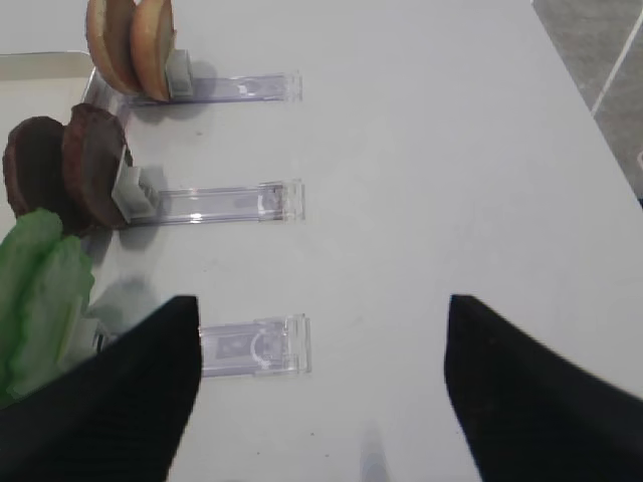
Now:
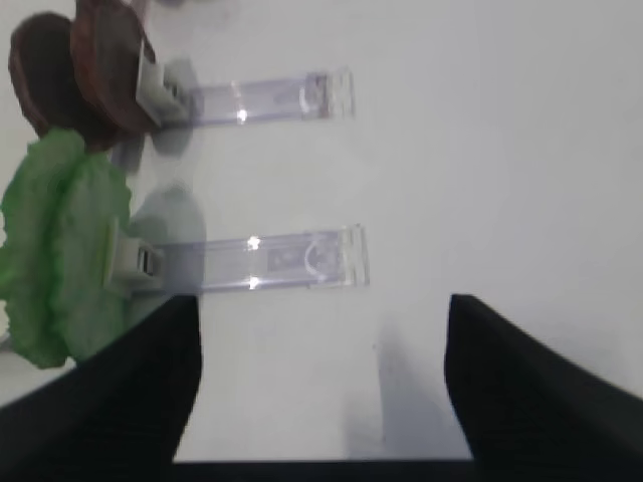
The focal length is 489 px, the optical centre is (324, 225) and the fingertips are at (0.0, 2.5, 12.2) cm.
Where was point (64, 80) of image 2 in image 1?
[50, 175]
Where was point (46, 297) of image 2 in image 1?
[8, 358]
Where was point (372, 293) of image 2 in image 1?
[313, 382]
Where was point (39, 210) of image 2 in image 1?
[18, 274]
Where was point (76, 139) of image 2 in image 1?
[57, 220]
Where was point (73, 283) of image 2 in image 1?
[34, 348]
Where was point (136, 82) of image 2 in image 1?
[114, 181]
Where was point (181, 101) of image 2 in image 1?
[151, 201]
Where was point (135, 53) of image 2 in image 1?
[116, 156]
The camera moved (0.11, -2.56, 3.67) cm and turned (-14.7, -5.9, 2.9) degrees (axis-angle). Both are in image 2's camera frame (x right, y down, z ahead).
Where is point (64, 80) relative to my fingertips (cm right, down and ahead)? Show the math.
In image 1: (50, 175)
Lens distortion: small
With the camera's turn undone = (50, 175) rotated by (14.7, 5.9, -2.9) degrees = (94, 61)
Parallax in x = 94 − 64 = 30 px
Pixels from centre = 94 − 324 = -230 px
Depth = (focal length × move right − pixels from centre × move ahead) / parallax = (489 × 0.11 − (-230) × 3.67) / 30 = (53.79 − (-844.1)) / 30 = 897.89 / 30 = 29.9 cm
Right of the camera ≈ -15.7 cm
Down from the camera ≈ -8.8 cm
Offset = (right, down, depth) − fingertips = (-15.7, -8.8, 29.9) − (0.0, 2.5, 12.2) = (-15.7, -11.3, 17.7) cm
Between the fingers? no
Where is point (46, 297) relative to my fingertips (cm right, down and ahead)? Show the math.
In image 1: (8, 358)
Lens distortion: small
With the camera's turn undone = (8, 358) rotated by (14.7, 5.9, -2.9) degrees = (89, 239)
Parallax in y = 239 − 297 = -58 px
Pixels from centre = 239 − 225 = 14 px
Depth = (focal length × move down − pixels from centre × move ahead) / parallax = (489 × (-2.56) − 14 × 3.67) / (-58) = (-1251.84 − 51.38) / (-58) = -1303.22 / (-58) = 22.5 cm
Right of the camera = (x − centre x) × depth / focal length = (46 − 324) × 22.5 / 489 = -12.8 cm
Down from the camera = (y − centre y) × depth / focal length = (297 − 225) × 22.5 / 489 = 3.3 cm
Offset = (right, down, depth) − fingertips = (-12.8, 3.3, 22.5) − (0.0, 2.5, 12.2) = (-12.8, 0.8, 10.3) cm
Between the fingers? no
